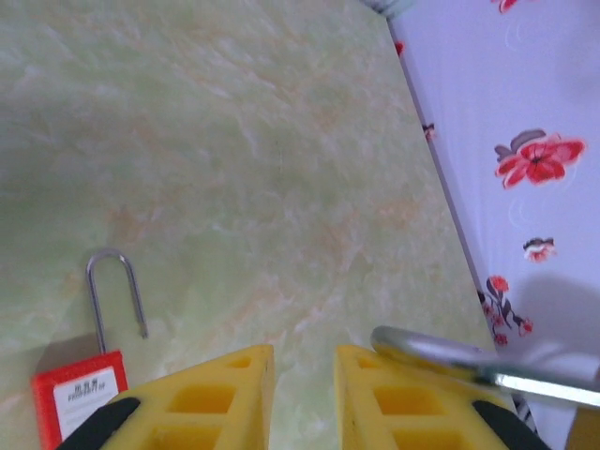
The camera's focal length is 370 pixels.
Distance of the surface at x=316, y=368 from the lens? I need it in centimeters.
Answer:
31.4
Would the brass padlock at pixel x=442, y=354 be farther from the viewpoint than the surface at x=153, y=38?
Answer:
No.
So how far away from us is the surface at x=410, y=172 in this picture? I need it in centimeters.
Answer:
54.9
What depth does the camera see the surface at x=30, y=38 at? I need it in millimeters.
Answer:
232
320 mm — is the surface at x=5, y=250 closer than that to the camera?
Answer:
Yes.
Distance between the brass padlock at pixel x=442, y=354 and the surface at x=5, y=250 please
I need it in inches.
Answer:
8.7
